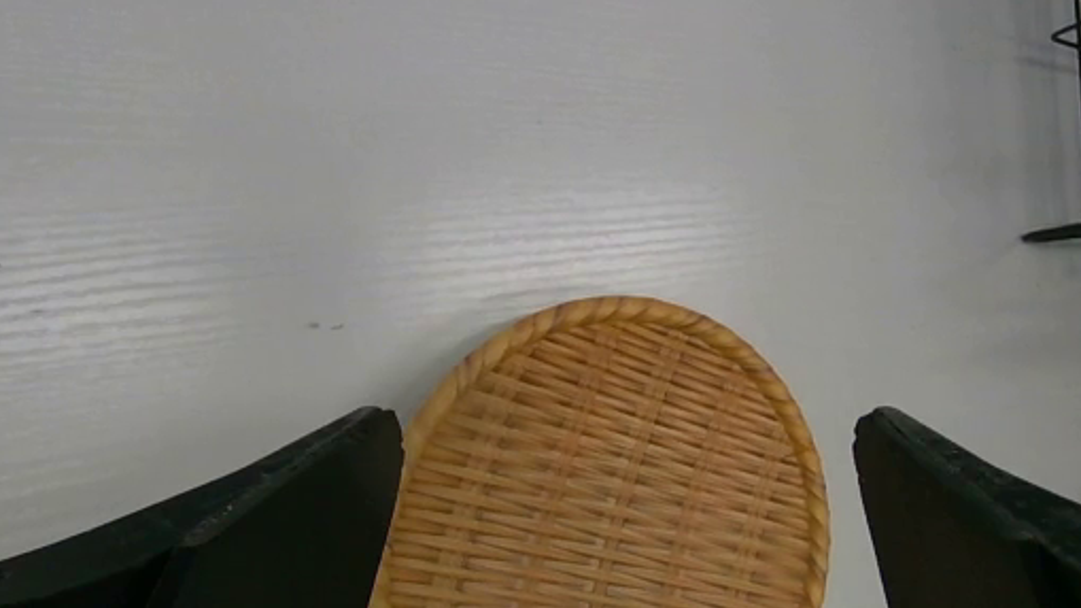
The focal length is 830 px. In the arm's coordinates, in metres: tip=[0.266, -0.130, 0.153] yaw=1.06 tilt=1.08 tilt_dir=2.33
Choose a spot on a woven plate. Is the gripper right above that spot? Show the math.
Woven plate: pixel (599, 589)
Spot straight below the gripper: (449, 421)
Offset right in the picture ≈ 0.055 m
Offset up in the picture ≈ -0.057 m
Picture right, in the arm's axes = (cos(yaw), sin(yaw)) = (cos(1.06), sin(1.06)) = (0.489, 0.872)
Picture up, in the arm's axes = (-sin(yaw), cos(yaw)) = (-0.872, 0.489)
Move = offset right * picture right + offset up * picture up = 0.055 * (0.489, 0.872) + (-0.057) * (-0.872, 0.489) = (0.077, 0.020) m
Goal = tip + move = (0.266, -0.130) + (0.077, 0.020) = (0.343, -0.110) m
Length of the move = sqrt(0.077^2 + 0.020^2) = 0.080 m
Lined up (within 0.02 m)? 0.080 >= 0.02, so no
